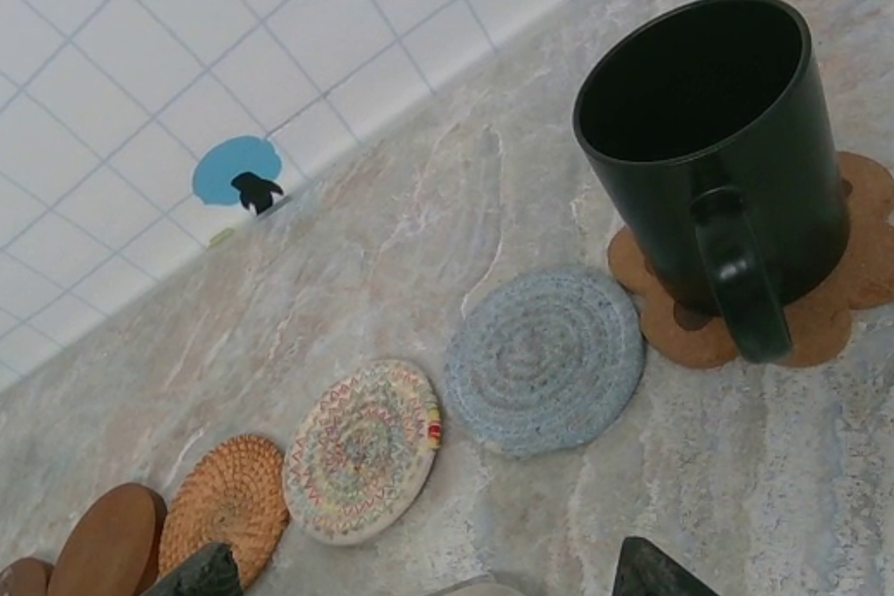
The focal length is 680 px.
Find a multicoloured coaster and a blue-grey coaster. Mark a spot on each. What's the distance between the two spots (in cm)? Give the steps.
Multicoloured coaster: at (362, 448), depth ≈ 36.6 cm
Blue-grey coaster: at (546, 362), depth ≈ 32.5 cm
Difference in the image plane ≈ 10.4 cm
Depth difference = 36.6 - 32.5 = 4.1 cm
Straight-line distance = √(difference in the image plane² + depth difference²) = √(10.4² + 4.1²) = 11.2 cm
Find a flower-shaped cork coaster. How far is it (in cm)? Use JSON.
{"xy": [870, 264], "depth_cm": 26.0}
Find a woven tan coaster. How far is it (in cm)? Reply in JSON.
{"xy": [231, 503], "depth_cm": 40.8}
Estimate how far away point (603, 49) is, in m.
0.436
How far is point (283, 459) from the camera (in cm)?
40.5
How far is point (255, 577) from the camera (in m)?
0.368
